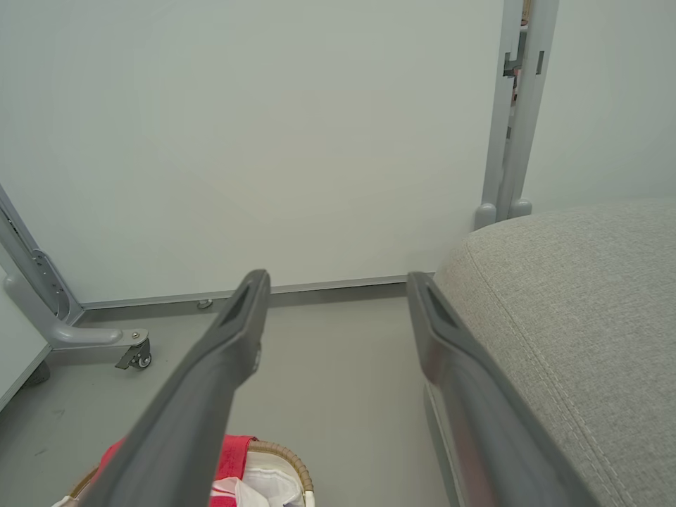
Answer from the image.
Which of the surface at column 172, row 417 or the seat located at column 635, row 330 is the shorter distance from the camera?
the surface at column 172, row 417
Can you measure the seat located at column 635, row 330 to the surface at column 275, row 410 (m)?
0.535m
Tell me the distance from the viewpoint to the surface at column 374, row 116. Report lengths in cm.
60.2cm
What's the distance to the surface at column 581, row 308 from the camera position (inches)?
11.1in
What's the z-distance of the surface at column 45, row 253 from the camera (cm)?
72.9cm
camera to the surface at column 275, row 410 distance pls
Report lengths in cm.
61.0cm
